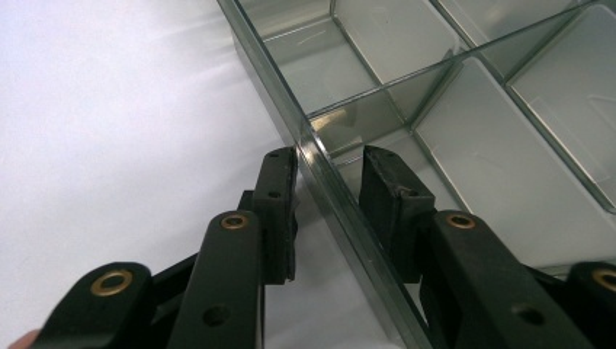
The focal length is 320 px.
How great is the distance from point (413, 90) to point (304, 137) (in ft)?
0.122

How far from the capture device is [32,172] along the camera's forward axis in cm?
11.0

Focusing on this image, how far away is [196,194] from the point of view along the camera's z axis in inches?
4.37

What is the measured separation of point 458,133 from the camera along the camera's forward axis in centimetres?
9.9

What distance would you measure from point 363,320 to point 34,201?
117 millimetres

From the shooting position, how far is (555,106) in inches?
4.56

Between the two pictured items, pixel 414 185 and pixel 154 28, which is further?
pixel 154 28

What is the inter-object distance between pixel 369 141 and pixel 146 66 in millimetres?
97

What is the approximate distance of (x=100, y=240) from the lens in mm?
103

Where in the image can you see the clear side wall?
(342, 211)

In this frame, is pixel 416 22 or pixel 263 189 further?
pixel 416 22

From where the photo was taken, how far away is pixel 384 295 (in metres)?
0.065

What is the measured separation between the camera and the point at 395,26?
105mm

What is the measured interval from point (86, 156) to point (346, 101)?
0.097 m

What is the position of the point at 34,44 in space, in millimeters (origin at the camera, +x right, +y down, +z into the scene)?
(-113, -54, 130)

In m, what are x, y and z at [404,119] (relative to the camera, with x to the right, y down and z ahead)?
(0.035, -0.019, 0.112)

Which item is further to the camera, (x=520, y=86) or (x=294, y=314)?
(x=520, y=86)

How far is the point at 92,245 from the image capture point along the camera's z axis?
10.3 centimetres
